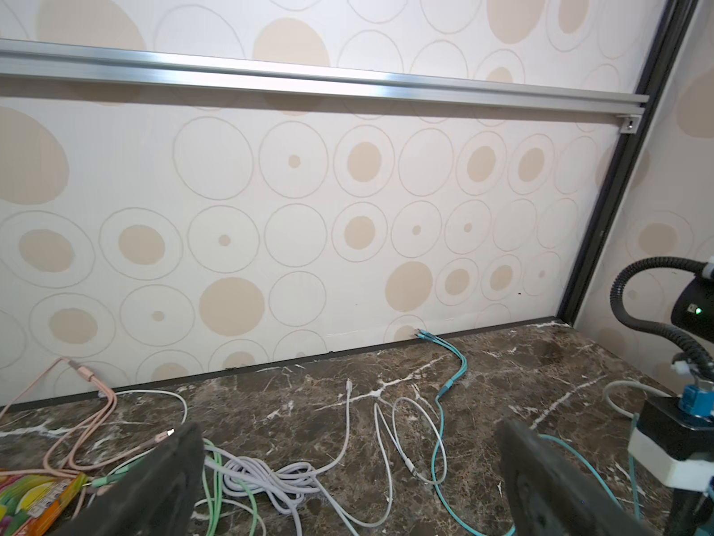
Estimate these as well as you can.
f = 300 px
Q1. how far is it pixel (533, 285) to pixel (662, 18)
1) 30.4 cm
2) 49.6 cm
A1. 2

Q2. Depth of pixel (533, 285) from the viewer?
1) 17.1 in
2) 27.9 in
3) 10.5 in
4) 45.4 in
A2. 2

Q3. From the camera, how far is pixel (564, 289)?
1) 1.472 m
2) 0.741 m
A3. 2

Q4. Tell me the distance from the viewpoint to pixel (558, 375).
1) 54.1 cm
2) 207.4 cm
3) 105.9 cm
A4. 1

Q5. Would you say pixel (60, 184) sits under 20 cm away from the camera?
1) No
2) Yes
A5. 1

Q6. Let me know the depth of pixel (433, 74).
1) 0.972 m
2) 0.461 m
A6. 2

